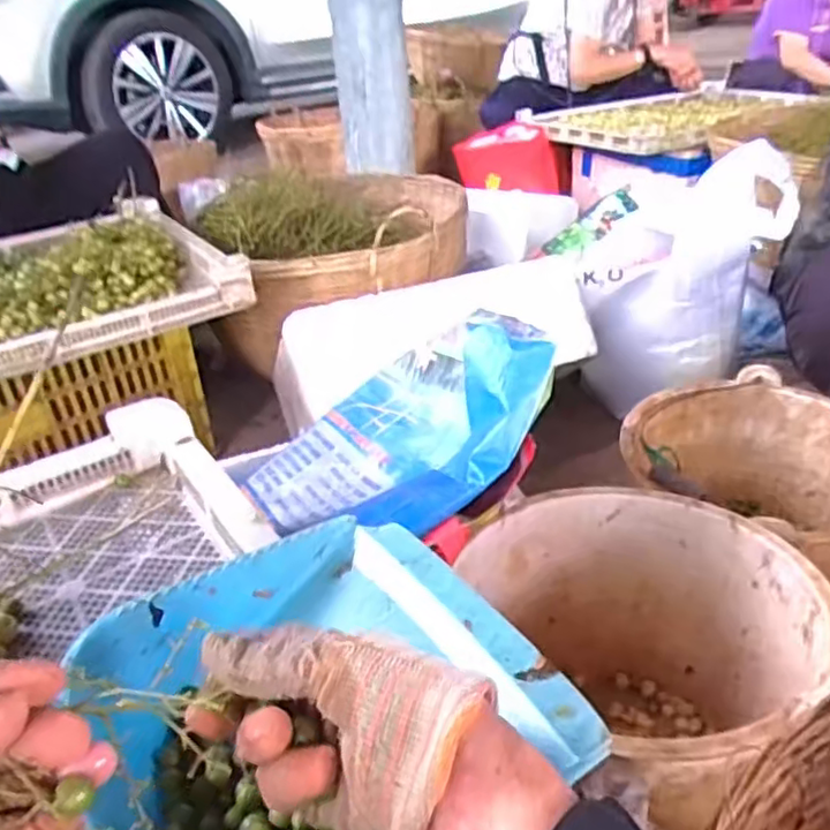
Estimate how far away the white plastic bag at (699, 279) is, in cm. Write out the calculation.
Edge pixels: (767, 142), (618, 417)
Physical span ~ 49.5 cm
Span in pixels = sqrt((767 - 618)**2 + (417 - 142)**2) = 313 px
Focal length ~ 730 px
Depth = focal length * physical span / span in pixels = 730 * 49.5 / 313 = 115.4 cm
